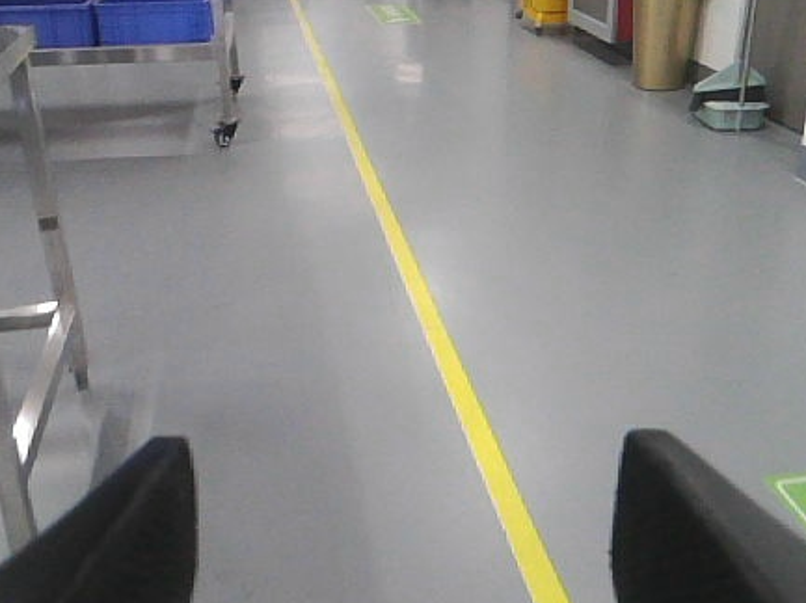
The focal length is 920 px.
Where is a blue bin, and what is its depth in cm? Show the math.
Position in the image: (131, 15)
Opposite edges: (97, 16), (211, 16)
Size in the image = 211 − 97 = 114 px
Actual size ≈ 40.8 cm
Distance = focal length × actual size / size in the image = 920 × 40.8 / 114 = 329.3 cm
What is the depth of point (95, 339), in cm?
218.5
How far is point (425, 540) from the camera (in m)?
1.55
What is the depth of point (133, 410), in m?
1.92
